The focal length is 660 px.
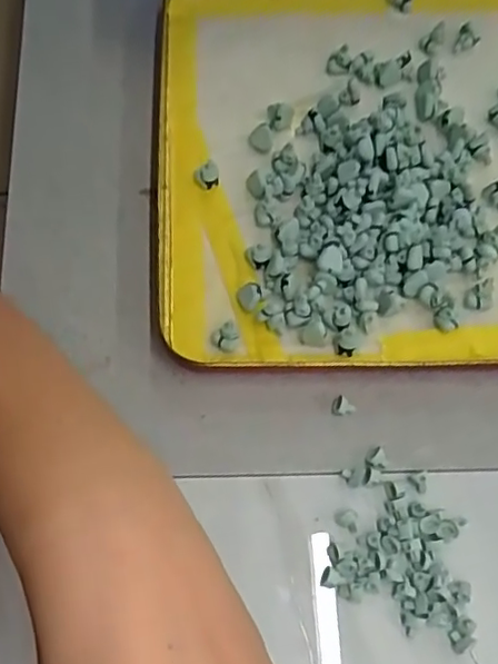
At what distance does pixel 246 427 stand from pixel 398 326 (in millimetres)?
86

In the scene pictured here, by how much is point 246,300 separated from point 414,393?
0.09 metres

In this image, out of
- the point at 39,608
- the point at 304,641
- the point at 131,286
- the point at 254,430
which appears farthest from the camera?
the point at 131,286

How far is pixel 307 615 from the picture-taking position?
0.810 feet

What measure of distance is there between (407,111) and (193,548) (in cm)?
27.2

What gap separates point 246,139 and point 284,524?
20.4 centimetres

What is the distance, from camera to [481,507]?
275 mm

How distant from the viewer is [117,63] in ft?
1.36

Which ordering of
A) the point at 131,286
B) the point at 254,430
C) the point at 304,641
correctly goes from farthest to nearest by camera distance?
the point at 131,286
the point at 254,430
the point at 304,641

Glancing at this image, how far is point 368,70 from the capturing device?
384 mm

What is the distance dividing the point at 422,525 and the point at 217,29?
296 mm

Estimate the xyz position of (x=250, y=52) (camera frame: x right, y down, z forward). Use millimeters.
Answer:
(-2, -147, 405)

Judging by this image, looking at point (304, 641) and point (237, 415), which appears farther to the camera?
point (237, 415)

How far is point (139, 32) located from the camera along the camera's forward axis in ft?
1.32

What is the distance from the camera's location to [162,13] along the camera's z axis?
0.40 meters

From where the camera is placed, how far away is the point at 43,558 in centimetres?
15.1

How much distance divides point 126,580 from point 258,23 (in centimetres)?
34.9

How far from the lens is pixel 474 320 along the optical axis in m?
0.32

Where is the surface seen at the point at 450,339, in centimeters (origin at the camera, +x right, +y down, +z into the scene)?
(8.9, 0.7, 30.8)

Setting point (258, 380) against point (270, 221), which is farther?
point (270, 221)

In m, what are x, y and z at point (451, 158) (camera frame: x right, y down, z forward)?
(0.095, -0.078, 0.350)

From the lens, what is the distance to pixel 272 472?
27.9 centimetres

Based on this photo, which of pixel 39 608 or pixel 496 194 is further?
pixel 496 194
